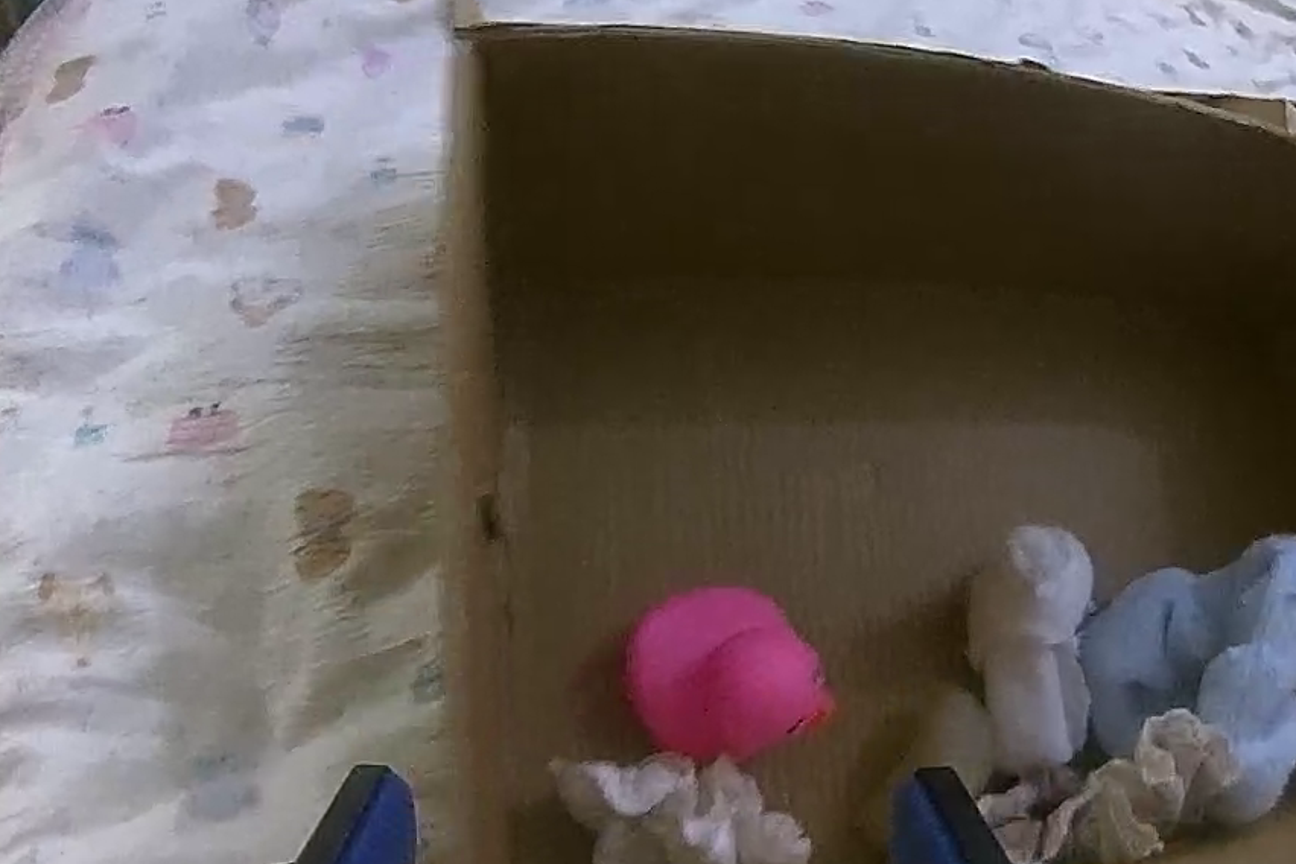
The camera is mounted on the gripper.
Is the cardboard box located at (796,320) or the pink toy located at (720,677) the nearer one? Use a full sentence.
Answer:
Checking the cardboard box located at (796,320) against the pink toy located at (720,677), the one with less depth is the pink toy.
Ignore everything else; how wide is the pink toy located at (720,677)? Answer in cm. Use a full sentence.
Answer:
The pink toy located at (720,677) is approximately 4 cm in width.
